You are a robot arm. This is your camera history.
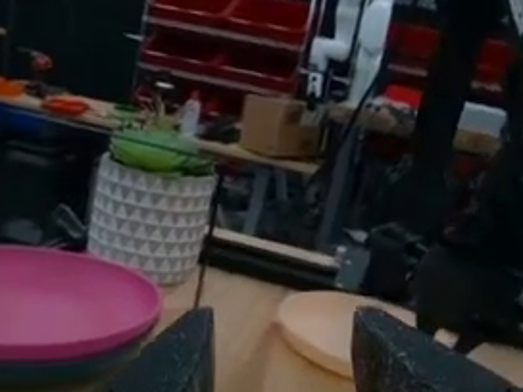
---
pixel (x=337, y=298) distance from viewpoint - 72.5 cm
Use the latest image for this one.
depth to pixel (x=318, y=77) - 292.3 cm
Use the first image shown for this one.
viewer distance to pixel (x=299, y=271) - 79.7 cm
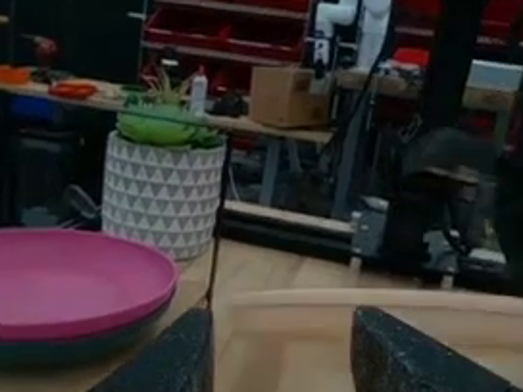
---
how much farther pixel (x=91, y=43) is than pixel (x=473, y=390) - 437.4 cm
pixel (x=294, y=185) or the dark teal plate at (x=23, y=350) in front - the dark teal plate at (x=23, y=350)
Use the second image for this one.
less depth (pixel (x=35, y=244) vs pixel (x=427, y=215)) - pixel (x=35, y=244)
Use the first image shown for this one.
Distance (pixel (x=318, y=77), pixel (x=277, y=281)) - 224.4 cm
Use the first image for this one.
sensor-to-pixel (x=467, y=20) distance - 64.7 cm
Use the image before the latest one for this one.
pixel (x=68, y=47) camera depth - 446.8 cm
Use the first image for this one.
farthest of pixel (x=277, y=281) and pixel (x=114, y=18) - pixel (x=114, y=18)
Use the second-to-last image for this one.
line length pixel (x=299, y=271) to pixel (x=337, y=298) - 8.5 cm
